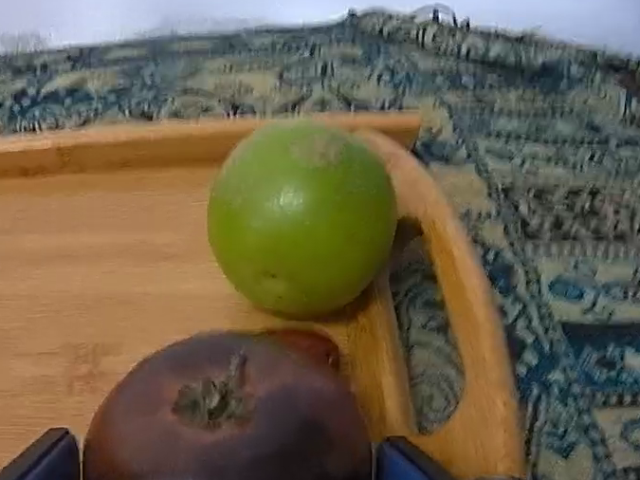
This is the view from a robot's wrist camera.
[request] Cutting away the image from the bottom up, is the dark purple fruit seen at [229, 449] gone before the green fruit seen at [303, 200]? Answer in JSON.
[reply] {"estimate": "yes"}
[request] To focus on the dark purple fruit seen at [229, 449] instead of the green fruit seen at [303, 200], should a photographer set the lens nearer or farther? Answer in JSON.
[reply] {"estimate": "nearer"}
